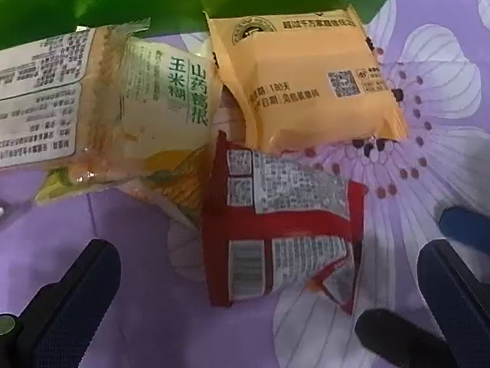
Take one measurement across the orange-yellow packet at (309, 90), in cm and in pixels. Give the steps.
Physical span ~ 6.6 cm
Opposite edges: (300, 13), (316, 148)
Apparent span = sqrt((316 - 300)**2 + (148 - 13)**2) = 136 px
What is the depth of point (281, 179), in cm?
14.8
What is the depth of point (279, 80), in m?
0.17
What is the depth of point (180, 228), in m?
0.15
